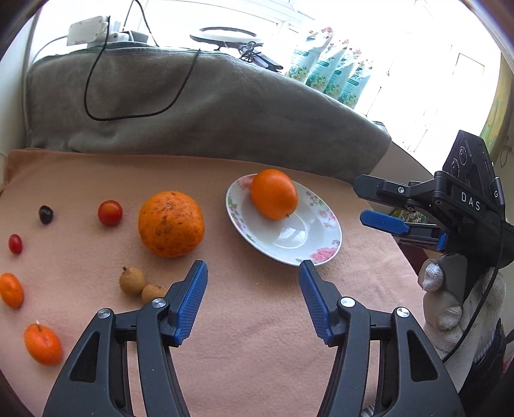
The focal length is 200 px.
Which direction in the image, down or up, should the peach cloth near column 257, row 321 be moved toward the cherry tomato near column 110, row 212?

up

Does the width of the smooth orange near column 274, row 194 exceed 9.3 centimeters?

No

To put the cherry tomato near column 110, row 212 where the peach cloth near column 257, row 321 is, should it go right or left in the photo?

right

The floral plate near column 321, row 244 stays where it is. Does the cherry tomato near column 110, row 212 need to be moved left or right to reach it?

right

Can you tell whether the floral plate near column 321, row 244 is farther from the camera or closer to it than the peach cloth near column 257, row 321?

farther

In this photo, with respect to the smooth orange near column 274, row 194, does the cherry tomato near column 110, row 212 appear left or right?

left

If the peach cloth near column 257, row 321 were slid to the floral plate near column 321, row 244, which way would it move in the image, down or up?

up

